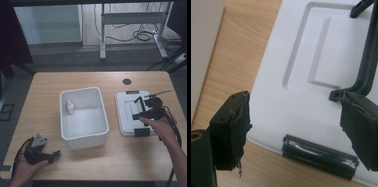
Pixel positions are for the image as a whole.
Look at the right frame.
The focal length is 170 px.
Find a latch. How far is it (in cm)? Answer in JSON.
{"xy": [319, 155], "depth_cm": 15.8}
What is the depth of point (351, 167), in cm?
14.9
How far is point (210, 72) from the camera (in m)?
0.24
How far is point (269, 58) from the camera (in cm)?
19.4
